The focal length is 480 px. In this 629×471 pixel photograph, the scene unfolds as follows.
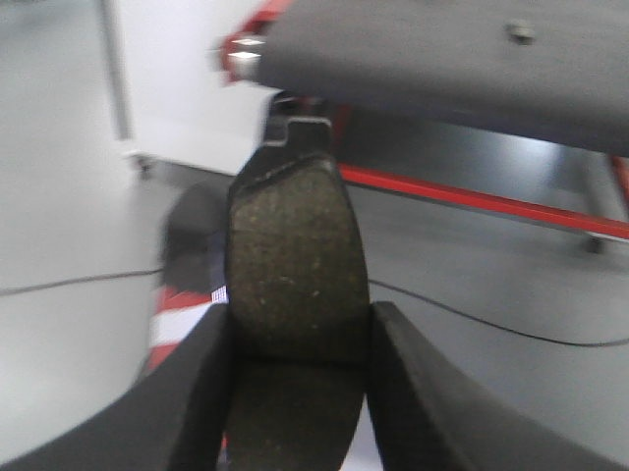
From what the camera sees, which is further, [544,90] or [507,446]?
[544,90]

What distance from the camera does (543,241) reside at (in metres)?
1.820

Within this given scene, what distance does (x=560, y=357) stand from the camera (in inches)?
56.97

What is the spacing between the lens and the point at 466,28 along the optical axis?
3.368 ft

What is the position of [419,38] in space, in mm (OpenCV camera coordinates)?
(239, -354, 981)

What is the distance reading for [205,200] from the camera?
2.600ft

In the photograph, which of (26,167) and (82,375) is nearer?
(82,375)

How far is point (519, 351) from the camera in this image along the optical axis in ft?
4.778

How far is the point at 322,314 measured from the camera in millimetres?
116

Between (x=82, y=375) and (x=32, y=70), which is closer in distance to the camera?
(x=82, y=375)

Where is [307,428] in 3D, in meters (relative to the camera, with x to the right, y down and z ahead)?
(0.002, 0.053, 0.120)

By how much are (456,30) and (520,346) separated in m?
0.966

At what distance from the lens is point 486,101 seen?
2.826ft

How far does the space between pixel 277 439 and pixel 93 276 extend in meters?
1.605

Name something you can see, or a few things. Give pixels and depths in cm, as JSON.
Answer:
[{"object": "conveyor", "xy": [442, 69], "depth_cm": 89.3}]

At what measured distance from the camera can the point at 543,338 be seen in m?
1.493

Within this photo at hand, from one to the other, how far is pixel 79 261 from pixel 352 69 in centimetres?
117.9

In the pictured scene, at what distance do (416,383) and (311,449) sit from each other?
4.7 cm
